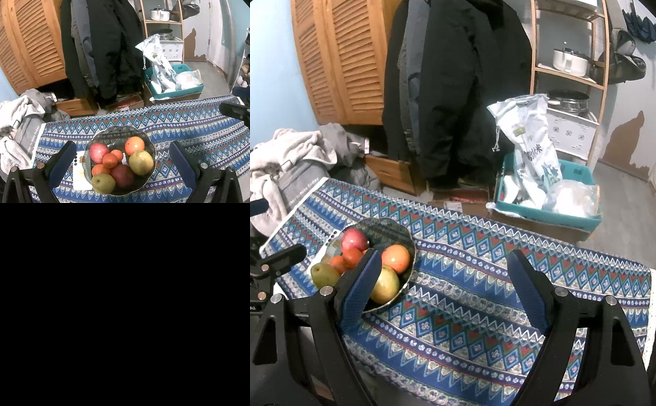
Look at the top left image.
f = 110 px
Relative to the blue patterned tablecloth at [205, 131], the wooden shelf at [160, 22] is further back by 253 mm.
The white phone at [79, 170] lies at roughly 327 mm from the camera.
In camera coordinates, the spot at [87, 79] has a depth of 633 mm.
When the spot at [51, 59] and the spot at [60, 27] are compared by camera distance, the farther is the spot at [51, 59].
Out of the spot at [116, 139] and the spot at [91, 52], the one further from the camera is the spot at [91, 52].
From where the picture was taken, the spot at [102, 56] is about 505 mm away.
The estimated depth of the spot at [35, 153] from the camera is 356 mm.
